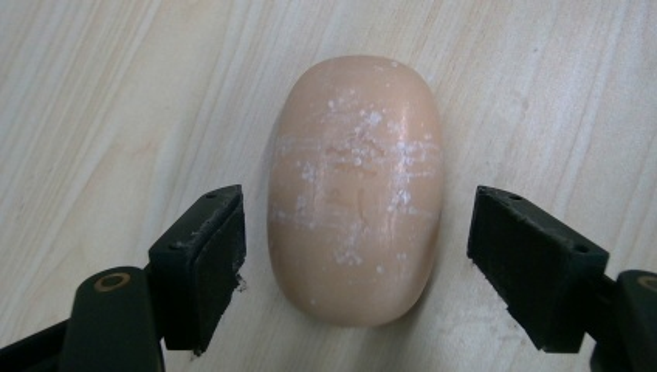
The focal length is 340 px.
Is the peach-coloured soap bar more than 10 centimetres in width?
Nope
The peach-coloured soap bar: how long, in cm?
8.9 centimetres
